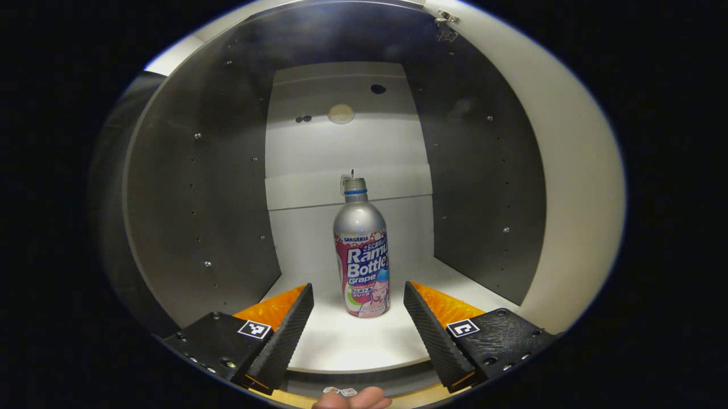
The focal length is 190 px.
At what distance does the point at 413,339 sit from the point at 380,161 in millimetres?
366

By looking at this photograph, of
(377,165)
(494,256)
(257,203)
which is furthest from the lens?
(377,165)

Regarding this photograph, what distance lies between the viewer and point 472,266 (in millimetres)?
246

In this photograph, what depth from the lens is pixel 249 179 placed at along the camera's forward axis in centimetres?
28.1

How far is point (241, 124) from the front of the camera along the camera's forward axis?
0.759ft

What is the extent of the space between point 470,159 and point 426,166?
0.511 feet

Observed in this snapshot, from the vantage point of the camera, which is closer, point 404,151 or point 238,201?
point 238,201

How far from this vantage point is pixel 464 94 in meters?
0.194

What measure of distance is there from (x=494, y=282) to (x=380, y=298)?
0.554ft

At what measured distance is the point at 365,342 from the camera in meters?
0.146

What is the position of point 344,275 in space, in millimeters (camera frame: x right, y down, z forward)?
(-21, 91, 196)

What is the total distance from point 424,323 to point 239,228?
27.5cm

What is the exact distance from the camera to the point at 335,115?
36.2 cm

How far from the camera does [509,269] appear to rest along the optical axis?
0.542 ft

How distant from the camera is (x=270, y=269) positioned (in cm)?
31.5

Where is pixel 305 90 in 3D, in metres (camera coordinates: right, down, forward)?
(-0.139, -0.326, 0.346)

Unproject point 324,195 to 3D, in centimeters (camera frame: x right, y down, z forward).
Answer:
(-7.8, -2.8, 37.1)

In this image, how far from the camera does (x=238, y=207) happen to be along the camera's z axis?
0.236 m

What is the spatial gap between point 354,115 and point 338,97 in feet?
0.226

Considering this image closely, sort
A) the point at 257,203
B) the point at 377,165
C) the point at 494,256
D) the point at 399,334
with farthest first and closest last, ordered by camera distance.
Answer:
1. the point at 377,165
2. the point at 257,203
3. the point at 494,256
4. the point at 399,334

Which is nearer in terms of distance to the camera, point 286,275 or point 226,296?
point 226,296

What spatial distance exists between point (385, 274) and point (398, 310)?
0.073m

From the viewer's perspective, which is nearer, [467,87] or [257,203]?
[467,87]
